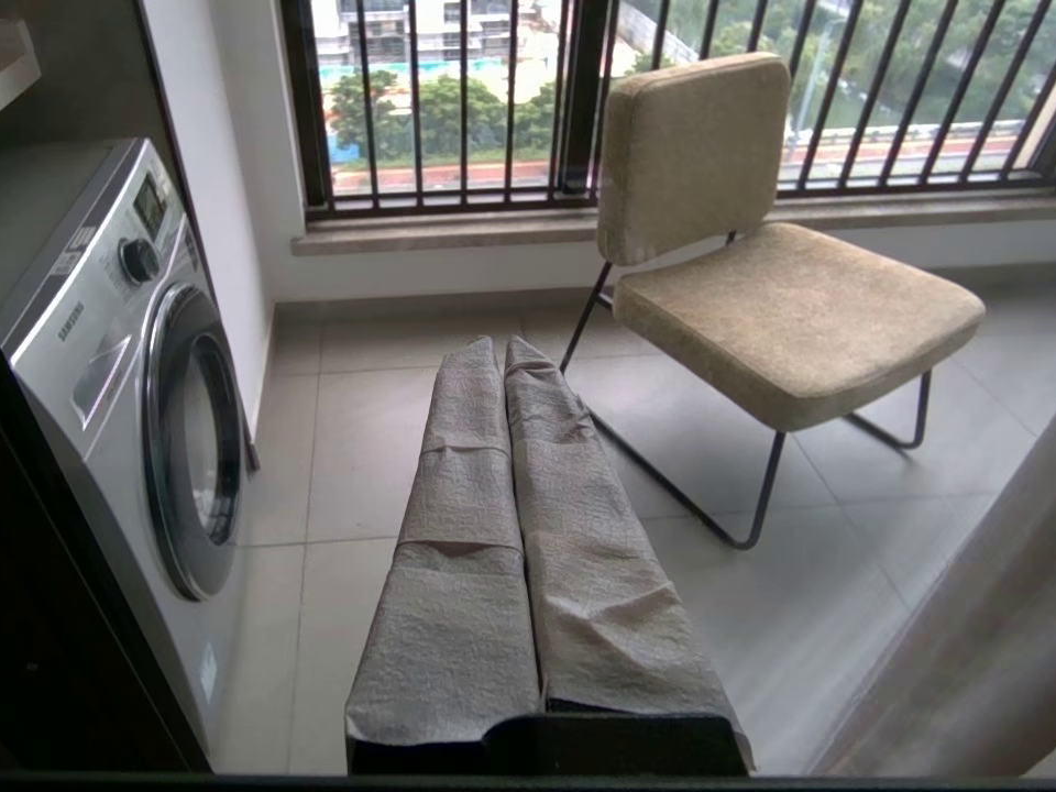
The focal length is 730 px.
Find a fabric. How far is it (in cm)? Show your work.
Position in the image: (806, 322)
Endpoints: (640, 272), (918, 375)
Span in pixels = sqrt((918 - 640)**2 + (375 - 272)**2) = 296 px
Physical span ~ 56.9 cm
Distance = focal length * physical span / span in pixels = 730 * 56.9 / 296 = 140.3 cm
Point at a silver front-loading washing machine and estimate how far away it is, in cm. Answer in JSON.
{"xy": [64, 221], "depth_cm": 85.6}
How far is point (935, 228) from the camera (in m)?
2.086
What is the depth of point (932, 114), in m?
1.995
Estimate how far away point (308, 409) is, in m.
1.835
